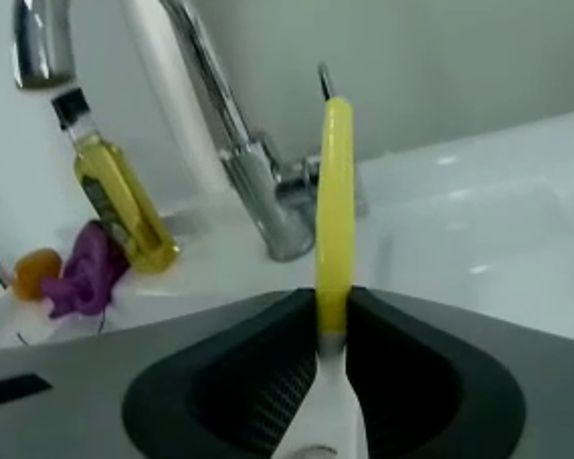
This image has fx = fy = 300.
point column 554, row 182 range from camera: 7.1 in
distant one of point column 494, row 263, point column 188, row 126: Point column 188, row 126
d(point column 188, row 126, point column 554, row 182): 19.6 in
deeper object, point column 439, row 249 vs point column 146, row 150: Point column 146, row 150
camera depth of point column 294, row 9: 11.6 in
